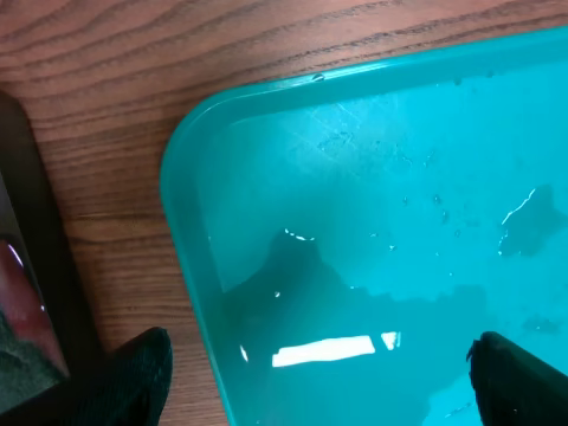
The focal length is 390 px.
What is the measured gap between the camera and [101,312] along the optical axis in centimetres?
22.4

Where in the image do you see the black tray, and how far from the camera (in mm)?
[45, 237], 191 mm

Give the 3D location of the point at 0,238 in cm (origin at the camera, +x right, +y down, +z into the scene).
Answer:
(-14.2, 1.3, 20.8)

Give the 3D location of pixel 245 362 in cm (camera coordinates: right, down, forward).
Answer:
(-2.3, 9.0, 23.4)

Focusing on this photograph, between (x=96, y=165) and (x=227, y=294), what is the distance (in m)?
0.097

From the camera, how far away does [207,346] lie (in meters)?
0.231

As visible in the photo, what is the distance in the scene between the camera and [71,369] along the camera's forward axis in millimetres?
189

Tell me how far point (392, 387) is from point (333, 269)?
9.3 cm

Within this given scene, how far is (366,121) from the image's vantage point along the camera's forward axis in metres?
0.204

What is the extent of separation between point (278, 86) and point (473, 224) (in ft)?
0.452

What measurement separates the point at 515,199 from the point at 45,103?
25.9 cm

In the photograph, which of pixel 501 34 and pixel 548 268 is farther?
pixel 548 268

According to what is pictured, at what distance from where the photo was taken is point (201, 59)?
196mm

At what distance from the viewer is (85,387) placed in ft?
0.223

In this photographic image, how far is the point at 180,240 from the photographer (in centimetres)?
21.5

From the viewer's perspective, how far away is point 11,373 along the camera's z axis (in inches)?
7.91

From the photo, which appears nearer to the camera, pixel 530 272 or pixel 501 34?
pixel 501 34

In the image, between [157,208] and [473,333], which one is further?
[473,333]
